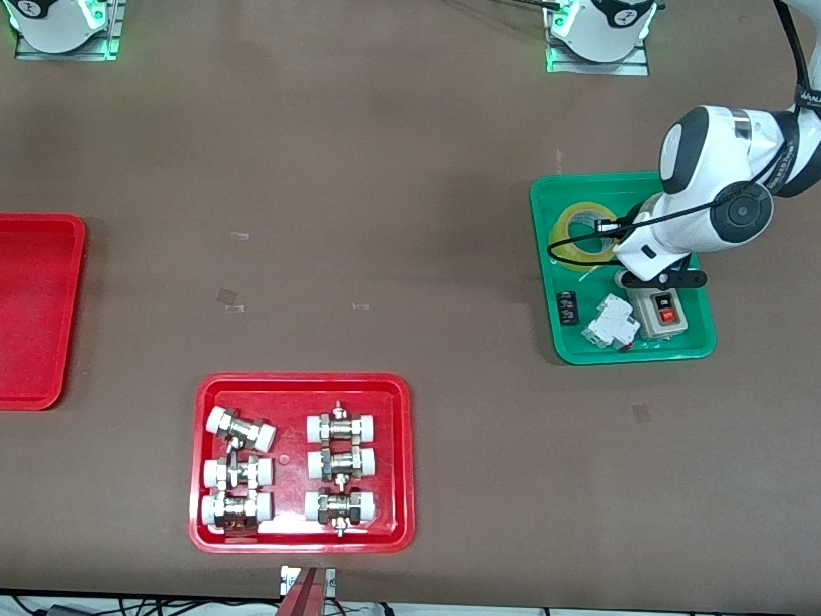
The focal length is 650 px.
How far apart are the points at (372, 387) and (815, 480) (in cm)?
69.7
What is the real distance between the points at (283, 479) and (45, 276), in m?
0.530
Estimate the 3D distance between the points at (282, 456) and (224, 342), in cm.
20.9
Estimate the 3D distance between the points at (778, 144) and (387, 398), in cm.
61.9
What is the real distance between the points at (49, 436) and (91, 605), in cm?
25.9
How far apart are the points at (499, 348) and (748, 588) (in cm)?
49.3
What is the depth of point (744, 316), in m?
1.098
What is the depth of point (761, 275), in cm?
112.2
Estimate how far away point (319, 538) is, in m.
0.980
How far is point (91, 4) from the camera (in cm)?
128.1
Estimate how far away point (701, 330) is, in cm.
106.8
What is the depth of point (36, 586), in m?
0.965
